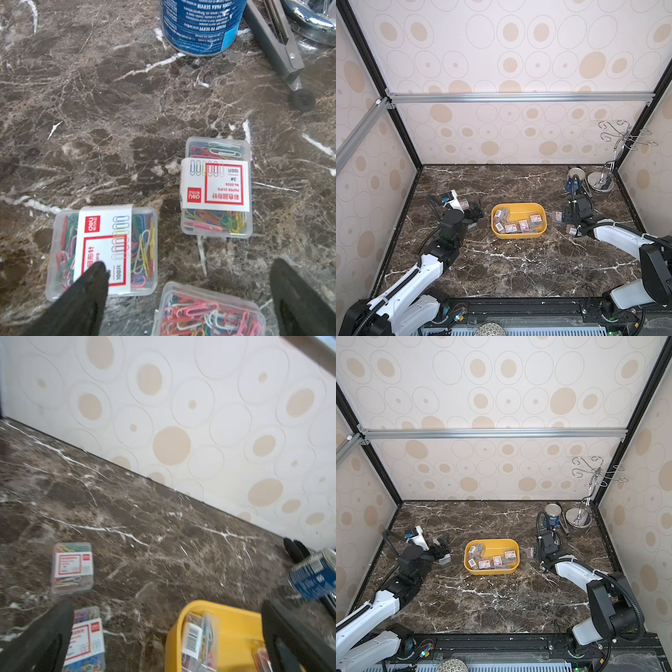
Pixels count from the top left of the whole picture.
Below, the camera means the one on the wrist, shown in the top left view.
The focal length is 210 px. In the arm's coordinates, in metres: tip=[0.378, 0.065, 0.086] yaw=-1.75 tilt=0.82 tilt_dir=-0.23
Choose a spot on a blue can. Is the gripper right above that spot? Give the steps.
Blue can: at (201, 5)
Going straight down, the gripper lands at: (185, 258)
Error right in the picture ≈ 0.009 m
Error up in the picture ≈ 0.175 m
Picture right, in the arm's axes = (cos(yaw), sin(yaw)) = (cos(-1.75), sin(-1.75)) = (-0.178, -0.984)
Picture up, in the arm's axes = (-sin(yaw), cos(yaw)) = (0.984, -0.178)
Move = error right × picture right + error up × picture up = 0.009 × (-0.178, -0.984) + 0.175 × (0.984, -0.178) = (0.171, -0.040) m
Goal = tip + move = (0.378, 0.065) + (0.171, -0.040) = (0.549, 0.025) m
Distance to move = √(0.171² + (-0.040)²) = 0.176 m
Lined up (within 0.02 m)? 0.176 ≥ 0.02, so no
